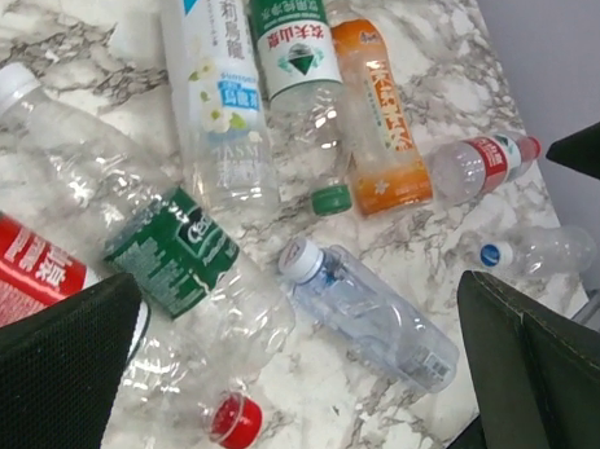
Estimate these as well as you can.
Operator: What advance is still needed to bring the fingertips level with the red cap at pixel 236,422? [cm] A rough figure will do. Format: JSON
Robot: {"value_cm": 4}
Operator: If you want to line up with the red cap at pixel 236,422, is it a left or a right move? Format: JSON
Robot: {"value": "left"}
